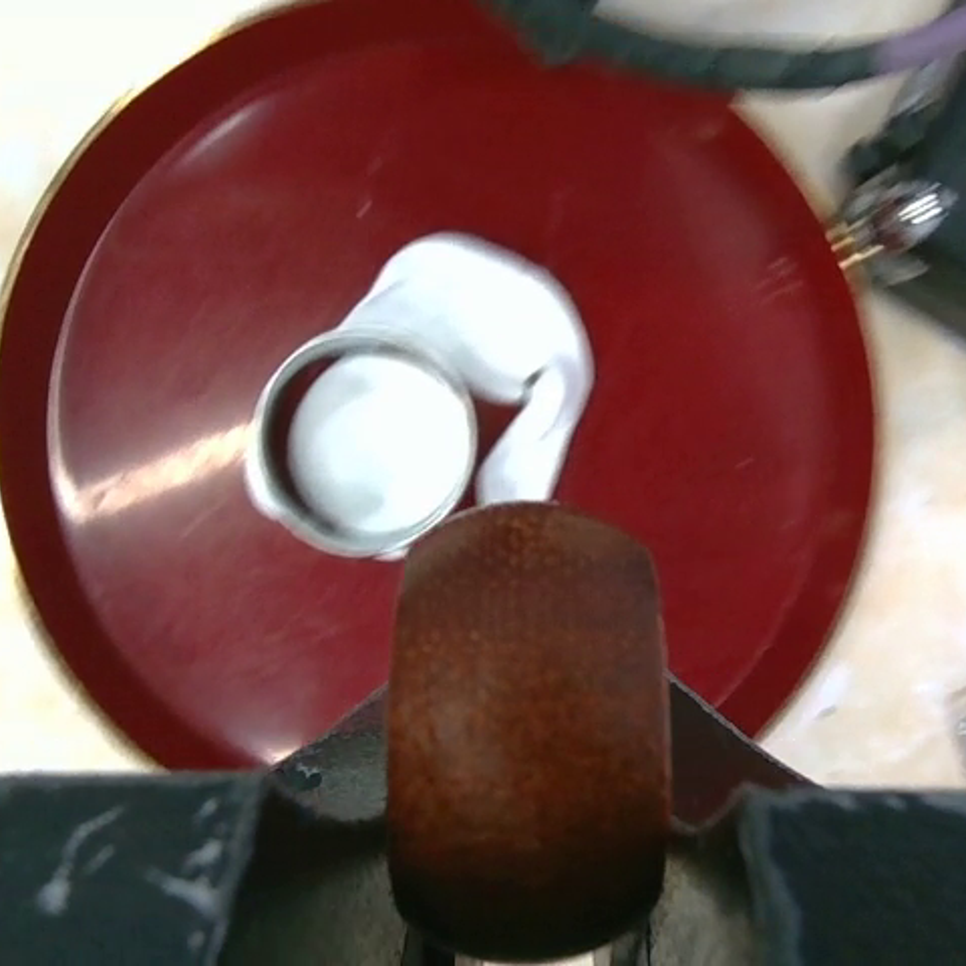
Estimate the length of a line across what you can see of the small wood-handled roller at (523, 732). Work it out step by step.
Real size ≈ 2.2 cm
Opposite edges: (387, 732), (667, 732)
Size in the image = 667 - 387 = 280 px
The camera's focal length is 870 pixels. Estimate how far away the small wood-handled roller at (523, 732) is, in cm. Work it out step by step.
Distance from the camera = focal length * real size / size in the image = 870 * 2.2 / 280 = 6.8 cm
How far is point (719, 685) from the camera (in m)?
0.335
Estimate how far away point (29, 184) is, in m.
0.292
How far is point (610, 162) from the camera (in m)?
0.321
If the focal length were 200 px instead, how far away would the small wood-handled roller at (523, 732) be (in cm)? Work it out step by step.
Distance from the camera = focal length * real size / size in the image = 200 * 2.2 / 280 = 1.6 cm
